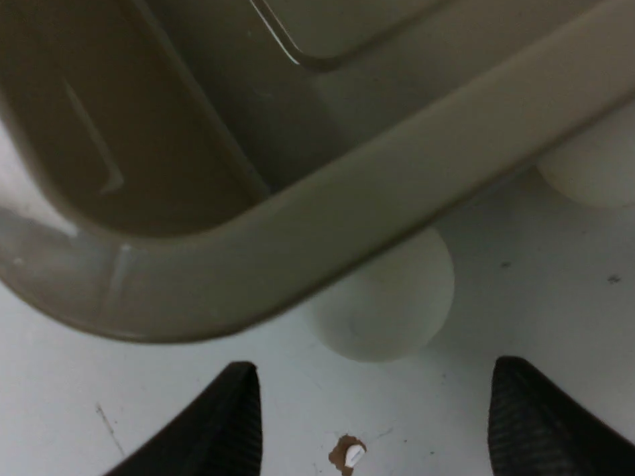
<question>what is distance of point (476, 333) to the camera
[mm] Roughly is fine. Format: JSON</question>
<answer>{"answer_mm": 161}</answer>
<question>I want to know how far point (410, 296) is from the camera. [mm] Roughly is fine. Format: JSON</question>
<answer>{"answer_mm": 131}</answer>
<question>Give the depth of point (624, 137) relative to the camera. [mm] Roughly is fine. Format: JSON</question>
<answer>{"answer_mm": 134}</answer>
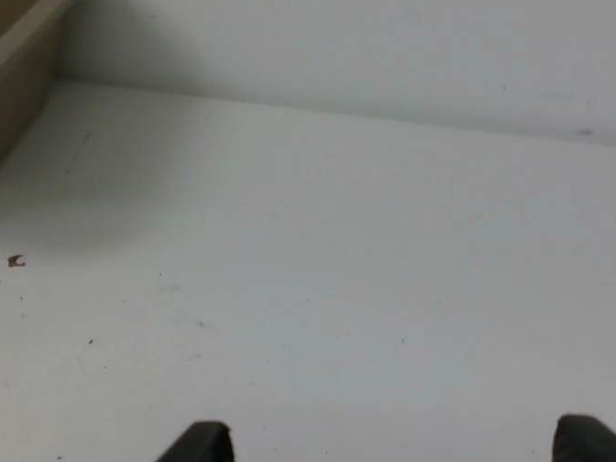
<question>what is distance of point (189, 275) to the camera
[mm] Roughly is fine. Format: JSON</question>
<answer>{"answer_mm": 431}</answer>
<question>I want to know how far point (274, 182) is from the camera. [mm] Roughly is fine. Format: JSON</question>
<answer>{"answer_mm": 513}</answer>
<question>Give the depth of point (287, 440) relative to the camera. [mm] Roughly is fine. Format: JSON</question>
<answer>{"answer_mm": 347}</answer>
